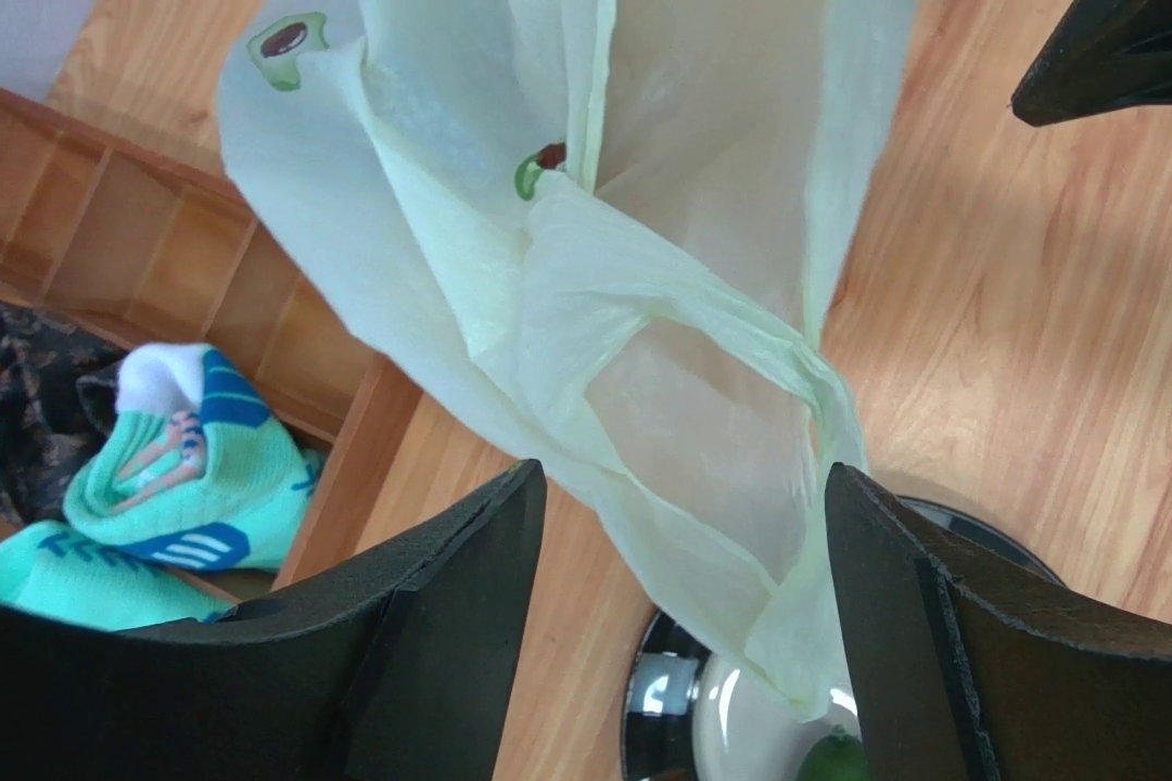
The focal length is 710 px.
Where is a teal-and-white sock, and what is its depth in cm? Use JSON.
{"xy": [213, 524], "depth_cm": 30.5}
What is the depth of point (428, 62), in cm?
24.0
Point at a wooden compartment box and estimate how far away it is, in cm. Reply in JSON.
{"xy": [130, 245], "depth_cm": 36.7}
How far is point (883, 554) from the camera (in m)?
0.11
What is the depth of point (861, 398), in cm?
35.0
